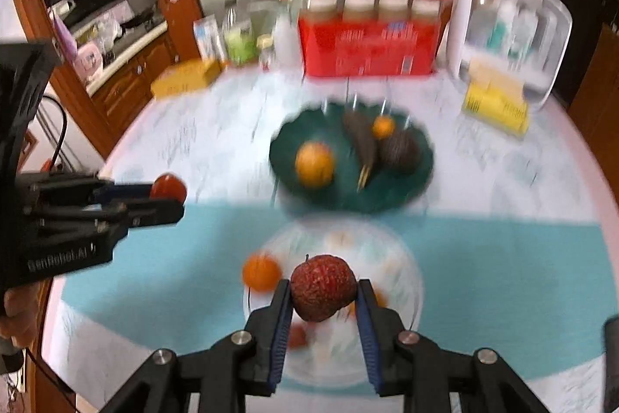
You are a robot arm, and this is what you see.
What's the distance from my viewpoint to the tomato seen at column 168, row 186? A rough figure will do. Answer: Roughly 152 mm.
Estimate the distance from the camera to the green plate seen at column 388, row 190. A rough figure will do. Answer: Roughly 347 mm.
Hey, how wide's the yellow fruit seen at column 313, row 158? A rough figure will do. Answer: Roughly 51 mm.
